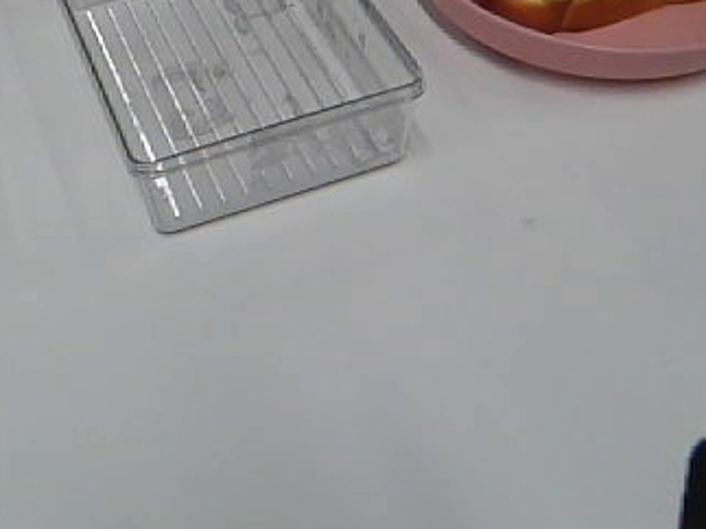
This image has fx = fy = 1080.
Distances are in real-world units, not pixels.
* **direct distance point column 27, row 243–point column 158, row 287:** 65 mm
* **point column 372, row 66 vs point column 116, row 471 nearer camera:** point column 116, row 471
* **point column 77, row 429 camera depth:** 408 mm
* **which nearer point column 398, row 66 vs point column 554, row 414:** point column 554, row 414
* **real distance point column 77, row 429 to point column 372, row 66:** 223 mm
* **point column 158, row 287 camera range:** 452 mm
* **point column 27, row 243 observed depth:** 466 mm
